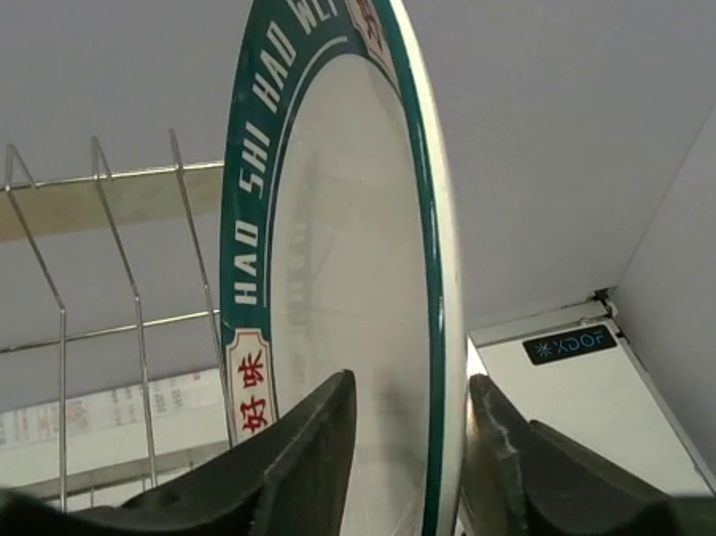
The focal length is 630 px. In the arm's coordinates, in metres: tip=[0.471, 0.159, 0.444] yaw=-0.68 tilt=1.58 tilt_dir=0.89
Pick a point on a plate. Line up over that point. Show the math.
Plate: at (338, 234)
Going straight down, the gripper lands at: (410, 388)
Offset right in the picture: about -0.023 m
Offset up in the picture: about 0.059 m
Picture right, in the arm's axes = (cos(yaw), sin(yaw)) = (cos(-0.68), sin(-0.68)) = (0.778, -0.629)
Picture up, in the arm's axes = (-sin(yaw), cos(yaw)) = (0.629, 0.778)
Move = offset right * picture right + offset up * picture up = -0.023 * (0.778, -0.629) + 0.059 * (0.629, 0.778) = (0.019, 0.060) m
Goal = tip + move = (0.471, 0.159) + (0.019, 0.060) = (0.490, 0.219) m
Distance to move = sqrt(0.019^2 + 0.060^2) = 0.063 m
Already lined up (within 0.02 m)? 0.063 >= 0.02, so no
